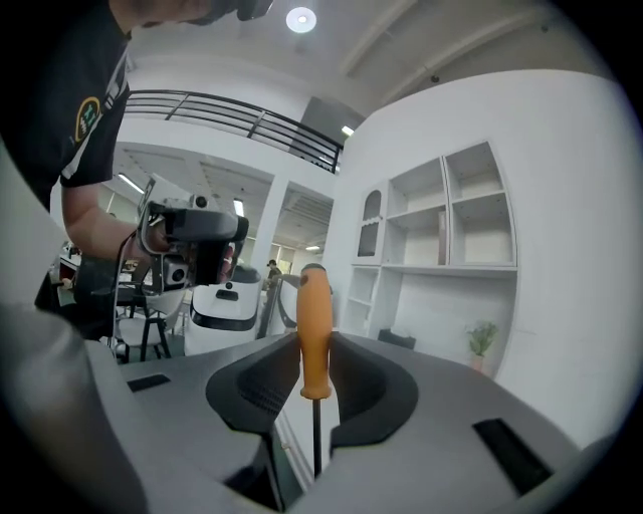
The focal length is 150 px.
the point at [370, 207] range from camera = 115.0 cm
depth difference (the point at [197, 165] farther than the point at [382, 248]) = 88.9 cm
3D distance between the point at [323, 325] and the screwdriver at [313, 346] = 1.8 cm
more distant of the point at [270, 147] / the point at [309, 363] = the point at [270, 147]
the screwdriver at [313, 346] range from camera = 10.3 cm
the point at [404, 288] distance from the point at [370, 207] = 67.3 cm
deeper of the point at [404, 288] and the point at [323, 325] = the point at [404, 288]
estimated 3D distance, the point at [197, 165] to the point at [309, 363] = 305.0 cm
